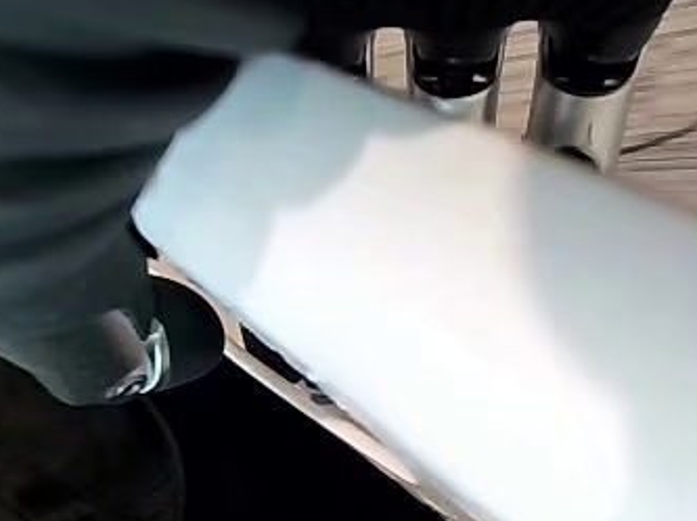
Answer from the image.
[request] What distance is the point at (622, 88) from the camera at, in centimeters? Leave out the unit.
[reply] 11.6
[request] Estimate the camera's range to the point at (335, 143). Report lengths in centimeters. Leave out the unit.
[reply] 7.7
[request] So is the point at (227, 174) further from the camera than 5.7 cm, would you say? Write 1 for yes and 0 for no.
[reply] 1
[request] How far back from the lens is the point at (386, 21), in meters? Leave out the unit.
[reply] 0.074
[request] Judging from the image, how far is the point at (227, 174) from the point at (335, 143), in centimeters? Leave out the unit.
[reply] 1.6
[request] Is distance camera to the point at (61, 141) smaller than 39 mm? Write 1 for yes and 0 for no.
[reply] 0
